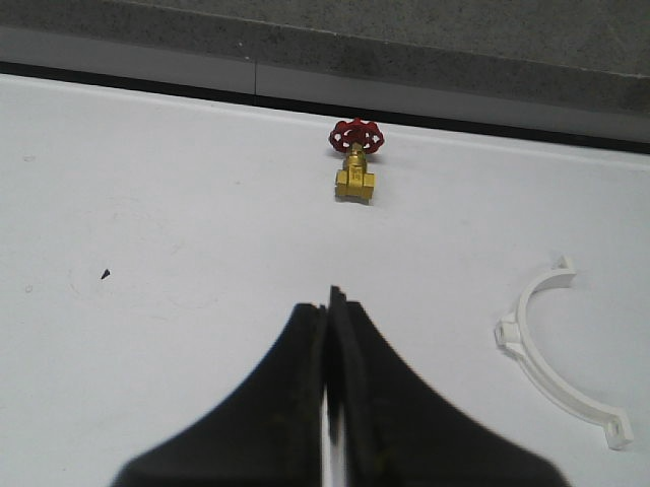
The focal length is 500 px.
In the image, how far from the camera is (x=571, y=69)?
475mm

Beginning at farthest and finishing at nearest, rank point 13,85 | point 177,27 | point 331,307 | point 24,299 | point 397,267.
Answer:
point 13,85, point 177,27, point 397,267, point 24,299, point 331,307

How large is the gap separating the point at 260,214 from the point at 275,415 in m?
0.369

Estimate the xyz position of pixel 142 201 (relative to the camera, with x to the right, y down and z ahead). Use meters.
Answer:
(-0.157, -0.017, 0.429)

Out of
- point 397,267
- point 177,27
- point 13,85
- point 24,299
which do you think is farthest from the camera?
point 13,85

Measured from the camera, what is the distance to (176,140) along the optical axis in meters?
0.483

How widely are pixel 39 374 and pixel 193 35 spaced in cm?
31.8

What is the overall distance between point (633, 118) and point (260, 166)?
39.2 centimetres

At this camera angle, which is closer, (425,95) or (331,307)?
(331,307)

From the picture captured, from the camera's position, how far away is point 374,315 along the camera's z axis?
38.4cm

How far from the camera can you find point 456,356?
0.370 m

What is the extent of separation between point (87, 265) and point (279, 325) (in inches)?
6.05

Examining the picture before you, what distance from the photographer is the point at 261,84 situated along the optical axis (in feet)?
1.706

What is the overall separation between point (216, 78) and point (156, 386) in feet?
1.041

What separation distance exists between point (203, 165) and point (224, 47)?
0.387 ft

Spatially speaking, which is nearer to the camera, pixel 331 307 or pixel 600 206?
pixel 331 307

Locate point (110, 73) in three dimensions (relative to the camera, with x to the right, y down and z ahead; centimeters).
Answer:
(-22.3, -15.3, 52.0)

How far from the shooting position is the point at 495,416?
344 mm

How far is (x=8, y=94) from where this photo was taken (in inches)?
19.49

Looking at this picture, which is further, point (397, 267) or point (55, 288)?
point (397, 267)

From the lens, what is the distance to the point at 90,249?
1.283 feet

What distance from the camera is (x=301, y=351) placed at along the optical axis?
0.096m

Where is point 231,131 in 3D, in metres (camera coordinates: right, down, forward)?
(-0.095, -0.090, 0.501)
